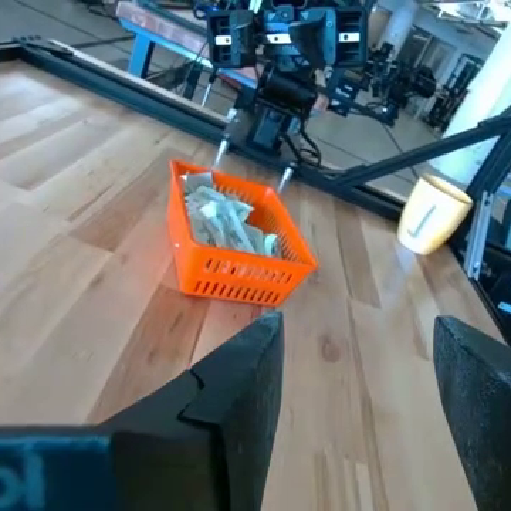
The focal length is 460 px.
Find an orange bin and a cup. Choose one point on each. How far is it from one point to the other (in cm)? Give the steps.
Orange bin: at (239, 236), depth ≈ 39.8 cm
Cup: at (435, 213), depth ≈ 67.0 cm
Offset across the image ≈ 24.0 cm
Depth offset = 67.0 - 39.8 = 27.2 cm
Distance = sqrt(offset across the image^2 + depth offset^2) = sqrt(24.0^2 + 27.2^2) = 36.3 cm
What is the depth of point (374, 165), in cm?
76.3
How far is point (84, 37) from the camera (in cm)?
316.6
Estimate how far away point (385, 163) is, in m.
0.757
